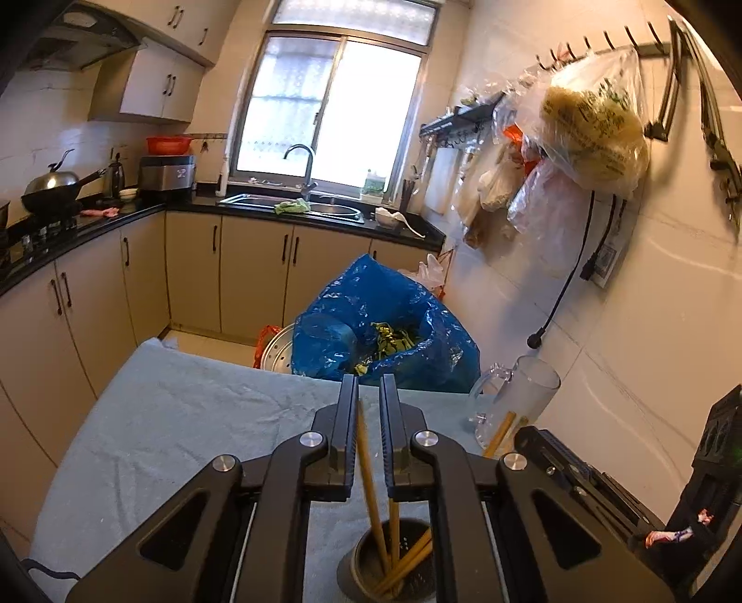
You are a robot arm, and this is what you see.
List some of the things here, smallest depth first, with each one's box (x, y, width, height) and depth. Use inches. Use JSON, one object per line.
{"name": "clear glass mug", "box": [469, 356, 92, 102], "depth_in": 13.3}
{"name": "clear plastic bag", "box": [508, 160, 82, 117], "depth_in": 19.6}
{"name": "blue plastic bag", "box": [291, 255, 189, 138], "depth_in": 26.7}
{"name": "clear plastic bag", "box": [454, 71, 52, 36], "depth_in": 26.7}
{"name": "clear plastic bag", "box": [478, 141, 47, 71], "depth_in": 28.2}
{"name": "clear plastic bag", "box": [451, 140, 32, 85], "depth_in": 35.6}
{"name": "clear plastic bag", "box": [398, 253, 47, 41], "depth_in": 44.6}
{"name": "green cloth", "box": [274, 198, 37, 16], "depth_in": 50.1}
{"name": "stainless steel sink", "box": [219, 193, 145, 31], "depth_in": 55.5}
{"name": "metal faucet", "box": [283, 144, 34, 58], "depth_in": 61.7}

